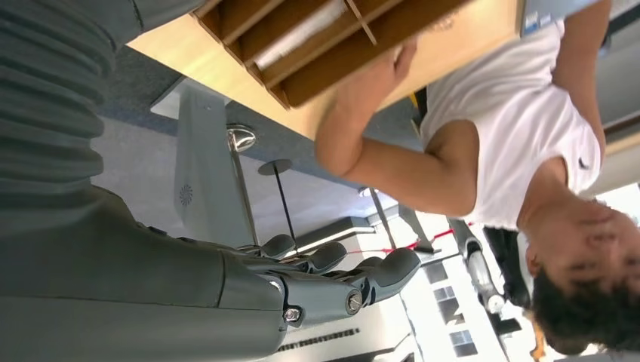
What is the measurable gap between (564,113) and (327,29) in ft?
1.88

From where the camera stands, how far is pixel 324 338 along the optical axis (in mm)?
4791

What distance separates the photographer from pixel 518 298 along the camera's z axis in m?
1.61

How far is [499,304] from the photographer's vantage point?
163.3 cm

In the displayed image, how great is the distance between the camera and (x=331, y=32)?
262mm

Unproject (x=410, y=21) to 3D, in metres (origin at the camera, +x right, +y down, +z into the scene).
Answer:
(0.074, -0.132, 0.259)

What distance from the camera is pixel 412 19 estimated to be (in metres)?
0.26

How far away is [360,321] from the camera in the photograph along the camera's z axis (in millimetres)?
4882

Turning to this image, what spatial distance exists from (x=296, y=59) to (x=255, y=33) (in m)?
0.04

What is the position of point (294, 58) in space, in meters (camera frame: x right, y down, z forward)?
(-0.021, -0.109, 0.277)

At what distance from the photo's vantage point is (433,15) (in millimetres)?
251

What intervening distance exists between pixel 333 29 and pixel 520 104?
522 mm

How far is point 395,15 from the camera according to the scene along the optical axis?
0.27 metres

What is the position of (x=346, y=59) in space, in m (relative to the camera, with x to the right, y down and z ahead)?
(0.024, -0.112, 0.290)

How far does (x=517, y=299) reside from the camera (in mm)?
1614
